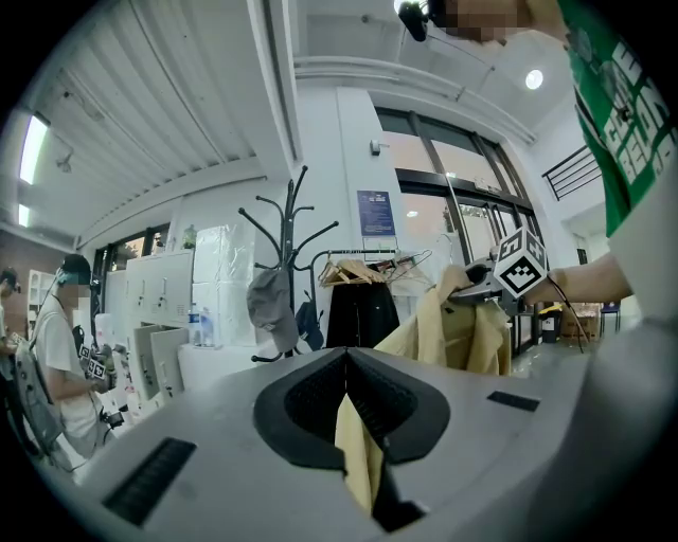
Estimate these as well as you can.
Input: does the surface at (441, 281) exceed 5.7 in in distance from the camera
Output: yep
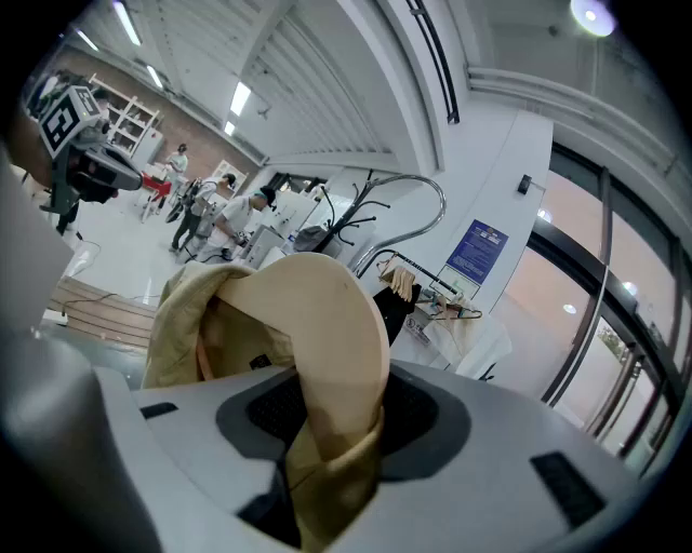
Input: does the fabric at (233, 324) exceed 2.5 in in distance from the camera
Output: yep
